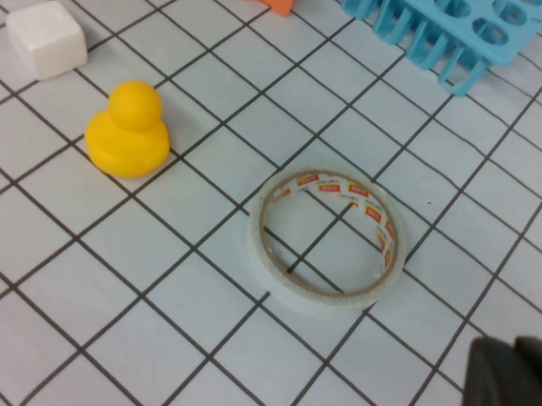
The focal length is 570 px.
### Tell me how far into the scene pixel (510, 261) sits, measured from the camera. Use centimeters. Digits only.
37.0

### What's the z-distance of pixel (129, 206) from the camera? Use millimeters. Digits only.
329

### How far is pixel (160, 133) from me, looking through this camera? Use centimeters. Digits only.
34.0

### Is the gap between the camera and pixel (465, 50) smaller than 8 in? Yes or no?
no

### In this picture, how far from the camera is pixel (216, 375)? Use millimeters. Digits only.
291

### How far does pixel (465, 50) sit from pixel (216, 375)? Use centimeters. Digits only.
29.9

